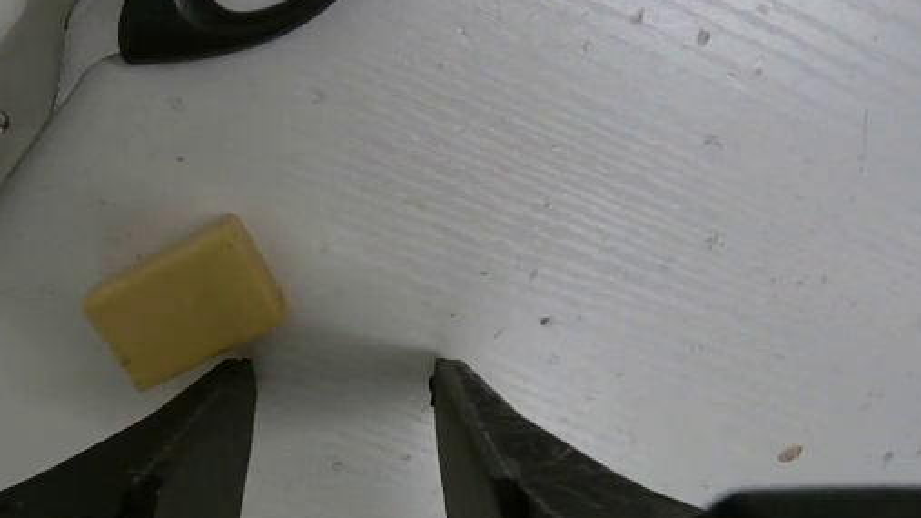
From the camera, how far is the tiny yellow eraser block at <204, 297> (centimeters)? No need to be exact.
14 cm
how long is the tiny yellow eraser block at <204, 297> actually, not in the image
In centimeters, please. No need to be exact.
3 cm
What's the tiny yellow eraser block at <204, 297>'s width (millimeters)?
22 mm
